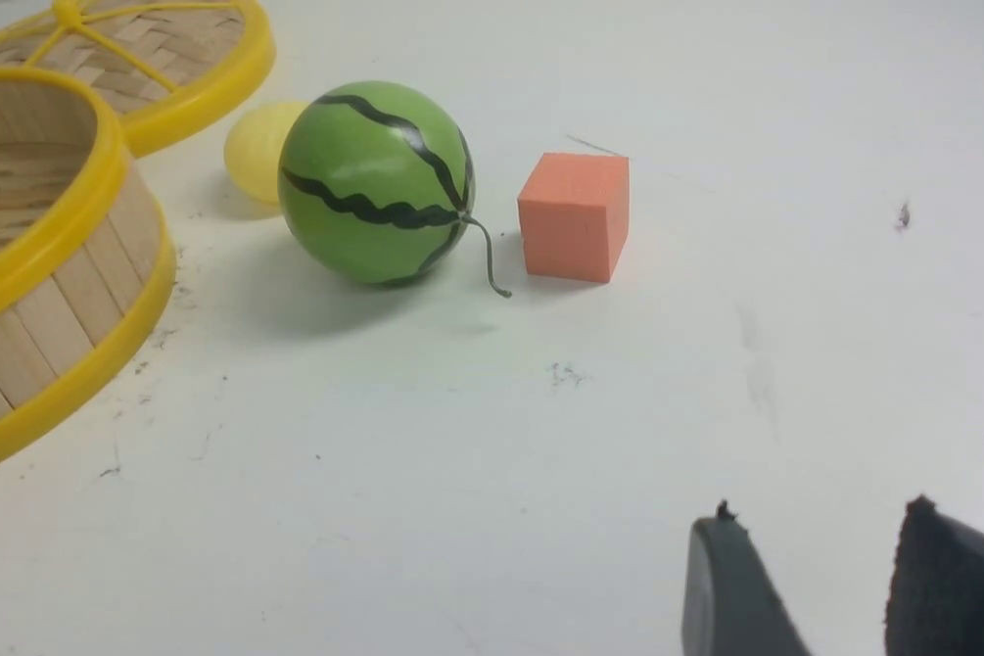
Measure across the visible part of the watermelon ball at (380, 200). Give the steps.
Physical size ≈ 7.6 cm
Opposite edges: (348, 85), (404, 282)
Apparent size = √((404 − 348)² + (282 − 85)²) = 205 px
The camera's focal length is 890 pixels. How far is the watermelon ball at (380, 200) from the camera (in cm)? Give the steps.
Depth = focal length × physical size ÷ apparent size = 890 × 7.6 ÷ 205 = 33.0 cm
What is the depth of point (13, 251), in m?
0.30
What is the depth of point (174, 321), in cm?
37.3
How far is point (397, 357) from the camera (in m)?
0.33
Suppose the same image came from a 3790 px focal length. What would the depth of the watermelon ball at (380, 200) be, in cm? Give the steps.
Depth = focal length × physical size ÷ apparent size = 3790 × 7.6 ÷ 205 = 140.5 cm
